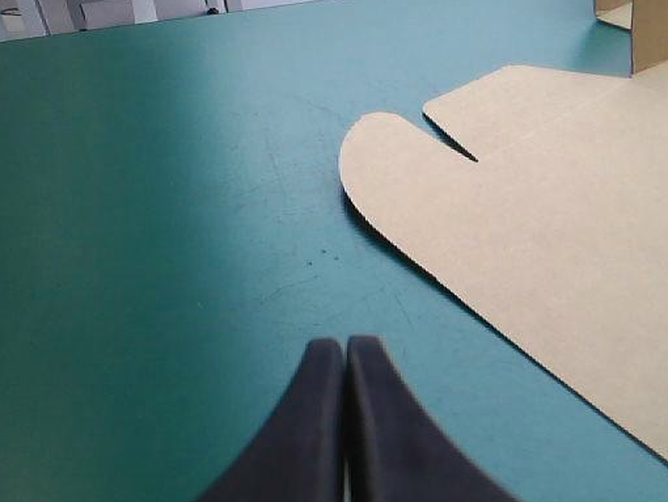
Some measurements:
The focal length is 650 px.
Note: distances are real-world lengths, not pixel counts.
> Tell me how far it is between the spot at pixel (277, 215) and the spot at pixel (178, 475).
The distance is about 18.5 cm.
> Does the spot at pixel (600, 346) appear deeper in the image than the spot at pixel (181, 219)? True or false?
false
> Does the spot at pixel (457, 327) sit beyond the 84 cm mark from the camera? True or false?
false
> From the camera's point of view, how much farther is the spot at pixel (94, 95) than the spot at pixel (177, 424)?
By about 27.2 cm.
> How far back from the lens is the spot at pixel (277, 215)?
Looks like 43.3 cm.
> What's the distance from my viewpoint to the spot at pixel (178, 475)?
29.9 cm, roughly.
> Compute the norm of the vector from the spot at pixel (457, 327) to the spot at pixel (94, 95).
I'd say 41.8 cm.
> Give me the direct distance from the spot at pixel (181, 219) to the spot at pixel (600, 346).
Close to 27.1 cm.
